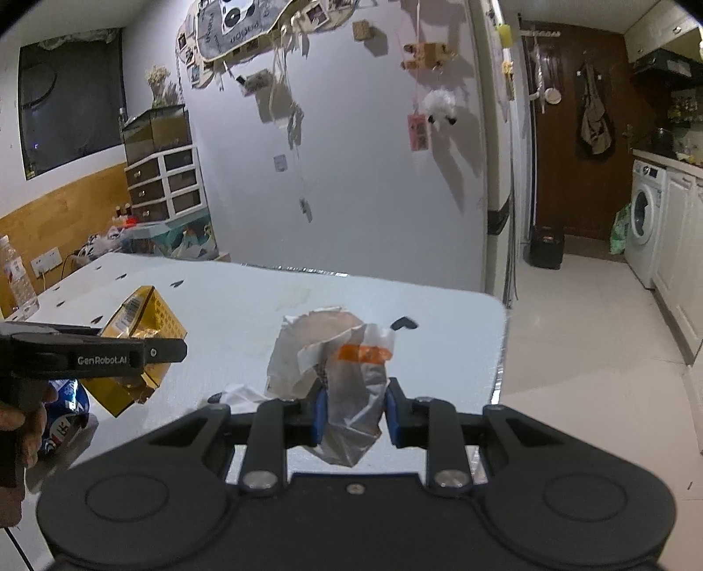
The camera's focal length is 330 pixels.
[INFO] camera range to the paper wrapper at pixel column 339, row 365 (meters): 0.121
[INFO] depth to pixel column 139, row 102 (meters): 1.203
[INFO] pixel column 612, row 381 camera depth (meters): 1.085
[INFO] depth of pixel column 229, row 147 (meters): 1.105
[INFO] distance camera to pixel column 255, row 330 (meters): 0.364
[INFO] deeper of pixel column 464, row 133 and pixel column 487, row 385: pixel column 464, row 133
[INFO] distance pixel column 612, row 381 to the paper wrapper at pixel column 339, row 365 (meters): 1.498
